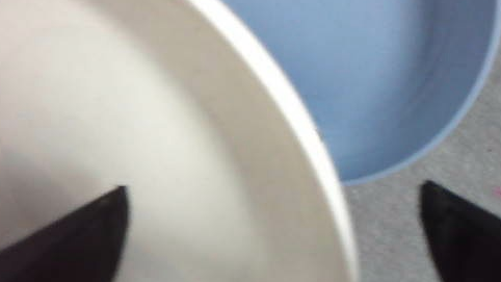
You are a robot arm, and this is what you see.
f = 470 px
How far from the camera would you say the yellow plate at (91,113) is?
A) 74 mm
B) 160 mm
=> B) 160 mm
Tell me how to nudge the arm so it's aiming right at the yellow plate at (91,113).
A) right 62 mm; up 12 mm
B) left 62 mm; up 12 mm
=> B) left 62 mm; up 12 mm
